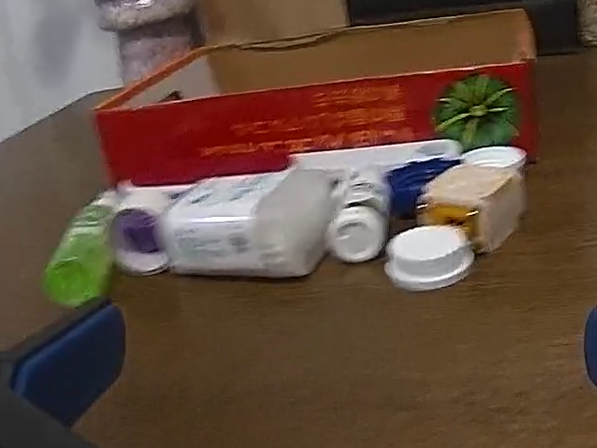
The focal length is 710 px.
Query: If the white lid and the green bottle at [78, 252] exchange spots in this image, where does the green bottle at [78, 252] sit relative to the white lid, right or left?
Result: right
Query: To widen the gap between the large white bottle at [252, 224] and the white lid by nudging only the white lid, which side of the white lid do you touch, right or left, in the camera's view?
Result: left
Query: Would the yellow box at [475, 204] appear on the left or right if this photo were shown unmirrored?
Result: right
